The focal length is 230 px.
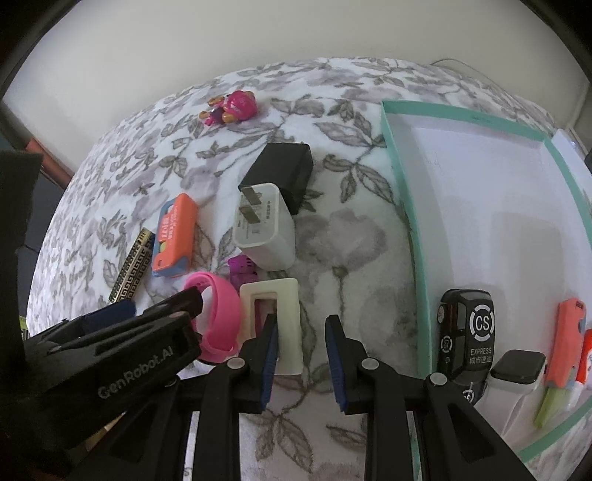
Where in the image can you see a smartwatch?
(518,370)

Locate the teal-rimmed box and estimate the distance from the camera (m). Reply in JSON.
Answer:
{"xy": [481, 192], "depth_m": 0.140}

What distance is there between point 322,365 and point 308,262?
6.8 centimetres

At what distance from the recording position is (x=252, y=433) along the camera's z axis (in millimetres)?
119

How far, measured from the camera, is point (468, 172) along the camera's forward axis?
14.8cm

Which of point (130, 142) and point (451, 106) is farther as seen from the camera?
point (130, 142)

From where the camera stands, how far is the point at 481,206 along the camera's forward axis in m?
0.14

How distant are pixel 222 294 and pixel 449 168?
20.0 centimetres

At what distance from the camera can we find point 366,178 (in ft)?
0.55

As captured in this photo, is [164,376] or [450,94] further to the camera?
[450,94]

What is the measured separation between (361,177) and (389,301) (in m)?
0.10

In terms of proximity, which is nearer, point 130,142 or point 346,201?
point 346,201

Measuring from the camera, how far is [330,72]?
0.25m

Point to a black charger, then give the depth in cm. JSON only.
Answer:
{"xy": [281, 174], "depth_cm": 15.0}

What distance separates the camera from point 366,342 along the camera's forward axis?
12.8cm

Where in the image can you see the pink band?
(222, 315)

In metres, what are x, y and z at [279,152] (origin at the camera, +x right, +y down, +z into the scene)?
(-0.016, -0.084, 0.162)

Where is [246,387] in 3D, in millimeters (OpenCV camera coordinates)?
(-19, 45, 71)

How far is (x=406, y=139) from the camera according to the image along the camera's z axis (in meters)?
0.17

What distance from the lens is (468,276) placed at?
4.85 inches

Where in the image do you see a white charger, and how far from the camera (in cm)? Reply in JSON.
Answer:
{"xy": [265, 229], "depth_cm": 12.2}

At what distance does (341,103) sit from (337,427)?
29.9 cm
